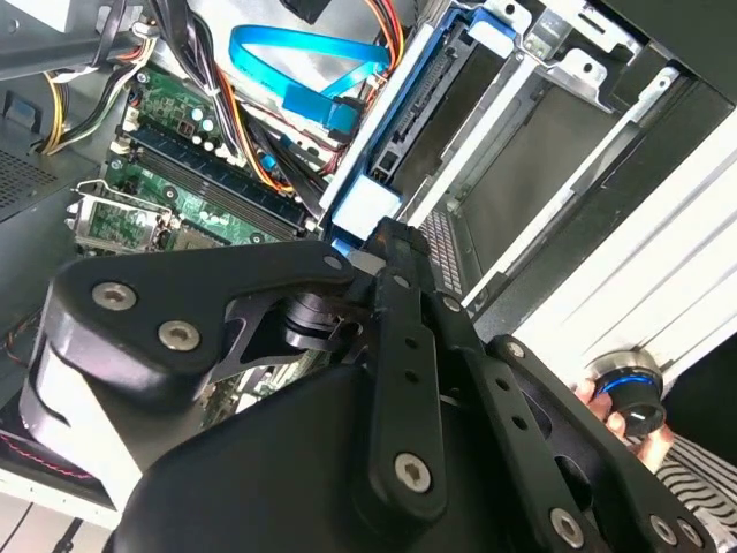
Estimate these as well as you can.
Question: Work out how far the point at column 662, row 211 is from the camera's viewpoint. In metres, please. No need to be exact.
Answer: 0.36 metres

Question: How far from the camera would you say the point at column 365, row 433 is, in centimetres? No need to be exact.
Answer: 7 centimetres

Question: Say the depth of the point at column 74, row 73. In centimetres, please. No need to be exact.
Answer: 24 centimetres

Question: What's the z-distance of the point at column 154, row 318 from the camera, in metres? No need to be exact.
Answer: 0.07 metres

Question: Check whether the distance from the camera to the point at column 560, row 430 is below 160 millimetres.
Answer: yes

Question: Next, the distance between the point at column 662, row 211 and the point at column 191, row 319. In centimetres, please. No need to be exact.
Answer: 39 centimetres

